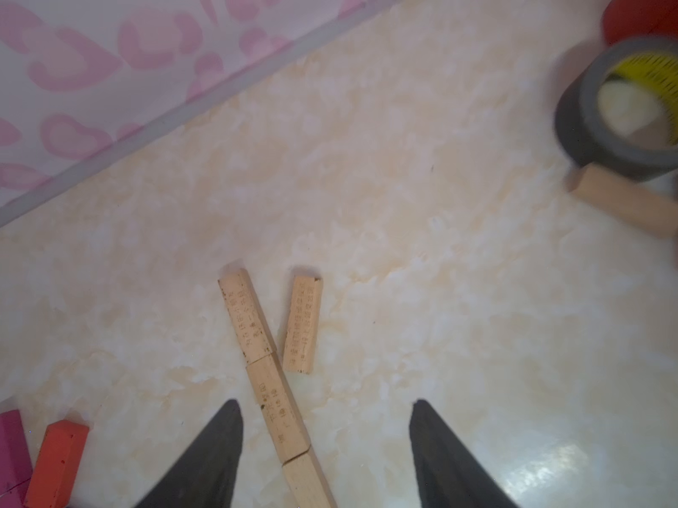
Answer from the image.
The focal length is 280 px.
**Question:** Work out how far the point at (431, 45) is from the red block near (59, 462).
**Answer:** about 49.4 cm

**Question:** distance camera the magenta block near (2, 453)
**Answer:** about 23.5 cm

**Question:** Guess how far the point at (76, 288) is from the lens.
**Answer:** about 27.2 cm

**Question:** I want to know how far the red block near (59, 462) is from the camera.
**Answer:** about 23.2 cm

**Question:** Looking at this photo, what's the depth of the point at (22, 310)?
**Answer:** about 27.2 cm

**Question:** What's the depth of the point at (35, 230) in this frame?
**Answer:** about 28.6 cm

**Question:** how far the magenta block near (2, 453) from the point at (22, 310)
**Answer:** about 11.9 cm

